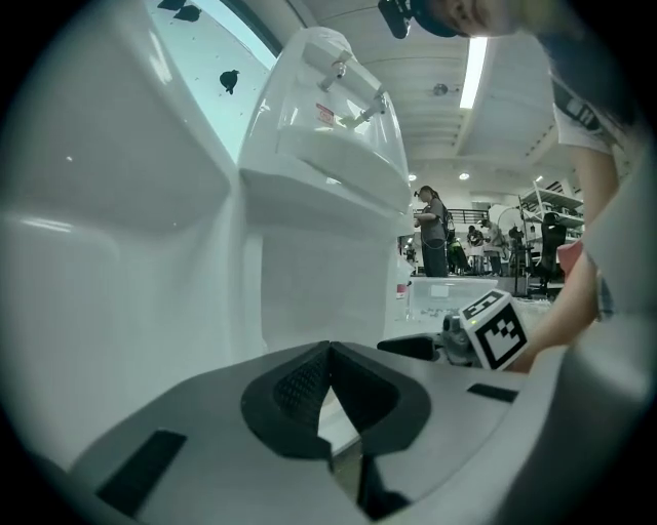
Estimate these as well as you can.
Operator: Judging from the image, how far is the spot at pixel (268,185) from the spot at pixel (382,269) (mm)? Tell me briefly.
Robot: Approximately 254 mm.
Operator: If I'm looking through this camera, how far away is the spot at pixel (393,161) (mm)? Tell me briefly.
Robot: 276 mm.
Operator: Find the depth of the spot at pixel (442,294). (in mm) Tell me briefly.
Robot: Close to 1170 mm.
